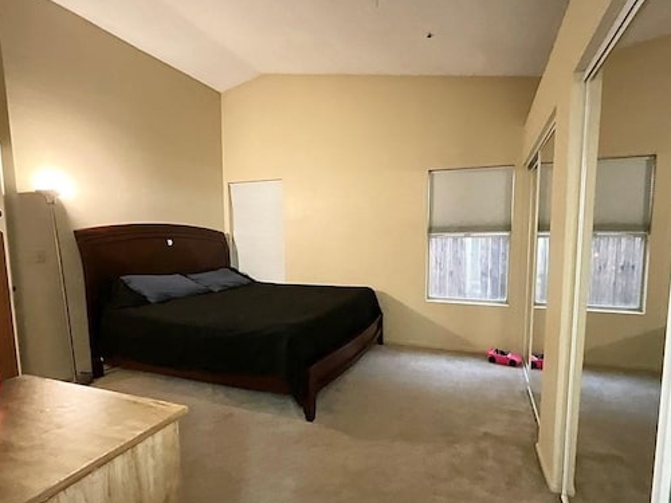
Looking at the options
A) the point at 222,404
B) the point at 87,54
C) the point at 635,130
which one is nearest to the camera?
the point at 635,130

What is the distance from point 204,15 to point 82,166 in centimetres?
171

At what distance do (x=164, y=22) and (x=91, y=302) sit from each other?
260cm

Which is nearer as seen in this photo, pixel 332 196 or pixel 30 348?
pixel 30 348

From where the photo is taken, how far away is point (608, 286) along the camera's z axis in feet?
5.39

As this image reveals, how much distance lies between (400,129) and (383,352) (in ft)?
7.89

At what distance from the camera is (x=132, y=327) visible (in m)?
3.40

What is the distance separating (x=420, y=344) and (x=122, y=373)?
9.73ft

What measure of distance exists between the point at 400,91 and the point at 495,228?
1.77 meters

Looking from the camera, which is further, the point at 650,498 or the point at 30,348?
the point at 30,348

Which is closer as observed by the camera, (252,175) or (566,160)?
(566,160)

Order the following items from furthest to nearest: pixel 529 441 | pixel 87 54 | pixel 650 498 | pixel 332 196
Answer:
pixel 332 196
pixel 87 54
pixel 529 441
pixel 650 498

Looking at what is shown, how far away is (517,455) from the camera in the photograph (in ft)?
7.11

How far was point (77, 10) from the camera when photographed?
361 centimetres

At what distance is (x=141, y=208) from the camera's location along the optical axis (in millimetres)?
4324

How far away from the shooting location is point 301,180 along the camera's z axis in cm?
487

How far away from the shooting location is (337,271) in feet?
15.5

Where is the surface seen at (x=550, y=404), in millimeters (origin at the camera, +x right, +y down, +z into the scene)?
(1090, 774, 1918)

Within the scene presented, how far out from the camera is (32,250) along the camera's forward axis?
11.2ft

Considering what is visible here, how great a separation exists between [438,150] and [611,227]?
267cm

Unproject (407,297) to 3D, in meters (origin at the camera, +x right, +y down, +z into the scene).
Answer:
(0.81, 0.52, 4.41)

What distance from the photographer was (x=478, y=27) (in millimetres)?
3007

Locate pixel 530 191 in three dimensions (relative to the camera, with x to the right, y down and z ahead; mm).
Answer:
(1860, -566, 3729)
